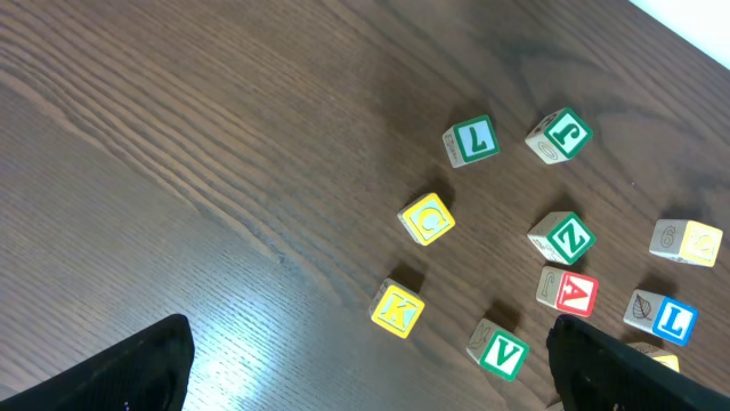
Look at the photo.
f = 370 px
How far should the jaws open to grab the yellow-faced cube at pixel (427, 218) (inches)? Answer: The yellow-faced cube at pixel (427, 218): about 1.3 inches.
Can the hand, opened 3 inches, get around the light-wood cube at pixel (561, 235)? Write 1 for yes and 0 for no. Answer: 1
Tell me the distance from the viewpoint to the yellow-faced cube at pixel (427, 218). (Unit: inches) Answer: 10.8 inches from the camera.
Length of the straight line joining the light-wood cube at pixel (561, 235) and the yellow-faced cube at pixel (427, 218) (inches)? Answer: It comes to 4.1 inches.
What's the distance from my viewpoint to the light-wood cube at pixel (561, 235) (inches)? Answer: That's 11.1 inches.
